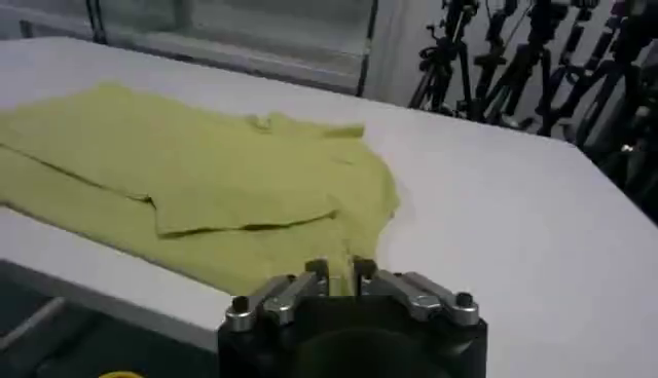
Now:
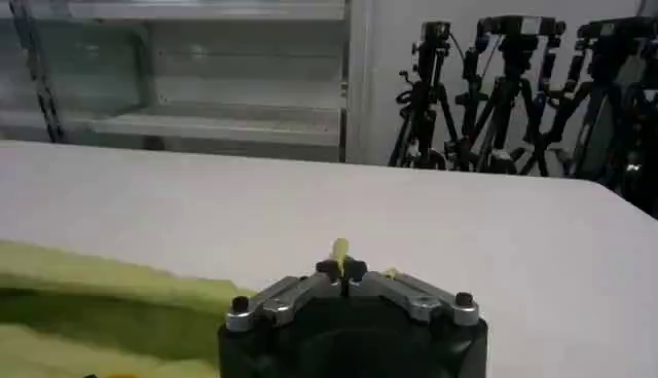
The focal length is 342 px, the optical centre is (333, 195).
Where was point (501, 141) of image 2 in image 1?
[512, 108]
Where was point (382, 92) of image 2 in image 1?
[407, 47]
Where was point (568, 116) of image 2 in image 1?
[582, 93]
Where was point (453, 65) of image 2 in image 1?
[479, 25]
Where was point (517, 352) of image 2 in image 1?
[449, 223]
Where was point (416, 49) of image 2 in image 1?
[446, 4]
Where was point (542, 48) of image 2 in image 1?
[571, 20]
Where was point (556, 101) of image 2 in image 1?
[575, 76]
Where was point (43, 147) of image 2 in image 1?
[98, 48]
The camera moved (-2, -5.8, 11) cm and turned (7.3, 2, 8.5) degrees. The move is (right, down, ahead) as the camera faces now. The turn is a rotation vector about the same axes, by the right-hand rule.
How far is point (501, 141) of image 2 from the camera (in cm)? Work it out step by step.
In image 1: (512, 108)
Lens distortion: small
Corrected for the turn = (512, 108) rotated by (-7.3, -2, -8.5) degrees = (481, 131)
Parallax in x = 481 - 501 = -20 px
Pixels from centre = 481 - 333 = 148 px
Depth = (focal length * move right - pixels from centre * move ahead) / parallax = (342 * (-2) - 148 * 11) / (-20) = (-684 - 1628) / (-20) = -2312 / (-20) = 115.6 cm
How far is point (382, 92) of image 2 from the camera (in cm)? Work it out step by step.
In image 1: (407, 47)
Lens distortion: small
Corrected for the turn = (407, 47) rotated by (-7.3, -2, -8.5) degrees = (373, 89)
Parallax in x = 373 - 382 = -9 px, too small to triangulate
Depth by eye: about 148.2 cm
